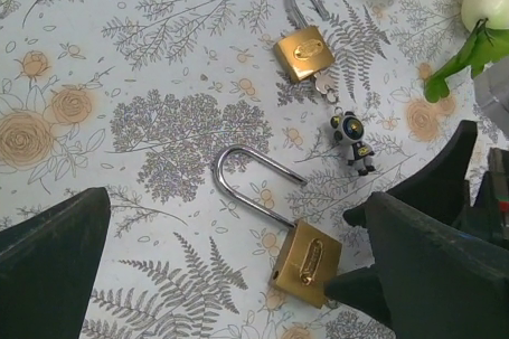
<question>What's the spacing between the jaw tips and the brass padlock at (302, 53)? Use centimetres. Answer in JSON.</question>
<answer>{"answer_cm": 26}</answer>
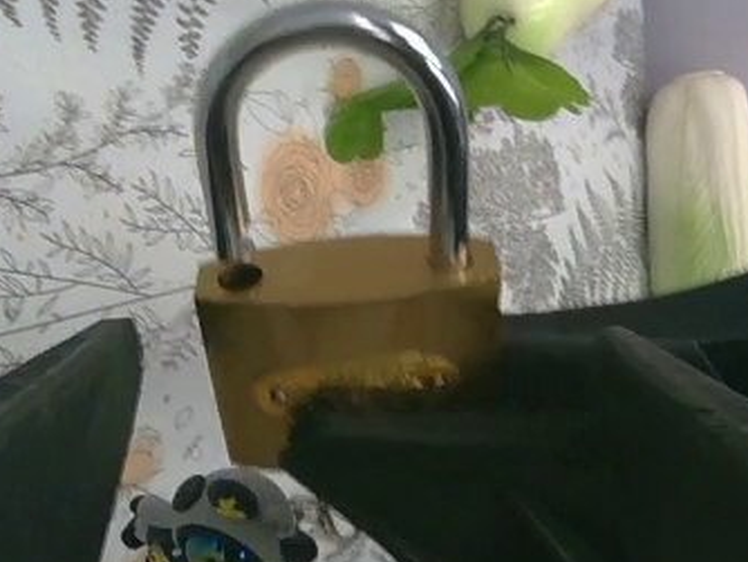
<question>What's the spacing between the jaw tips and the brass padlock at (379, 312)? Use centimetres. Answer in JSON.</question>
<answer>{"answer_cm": 2}</answer>
